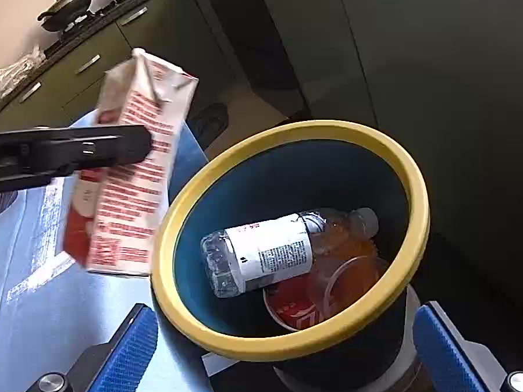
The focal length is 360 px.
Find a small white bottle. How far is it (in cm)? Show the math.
Position in the image: (252, 255)
Edge pixels: (283, 217), (301, 274)
Span in pixels = √((301 − 283)² + (274 − 217)²) = 60 px
Physical span ≈ 5.4 cm
Distance = focal length × physical span / span in pixels = 360 × 5.4 / 60 = 32.4 cm
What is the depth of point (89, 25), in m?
1.435
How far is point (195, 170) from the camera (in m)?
0.620
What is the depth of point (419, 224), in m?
0.225
